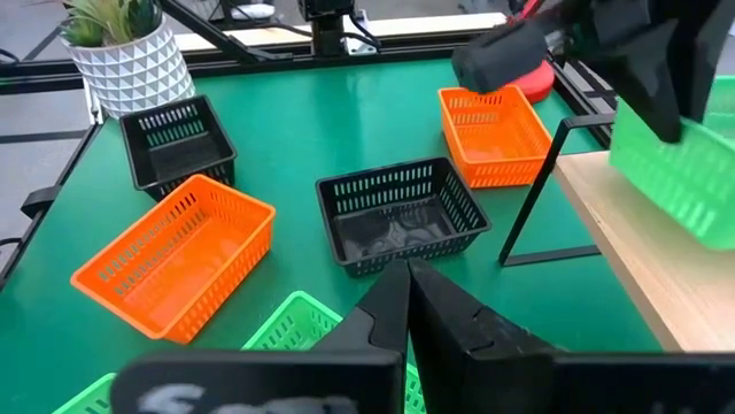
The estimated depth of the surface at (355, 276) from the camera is 366 mm.
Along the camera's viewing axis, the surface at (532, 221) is 415 mm out.
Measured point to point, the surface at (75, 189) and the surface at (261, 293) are 300 mm apart.
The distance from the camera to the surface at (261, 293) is 363 mm.
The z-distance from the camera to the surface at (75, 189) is 461 mm.
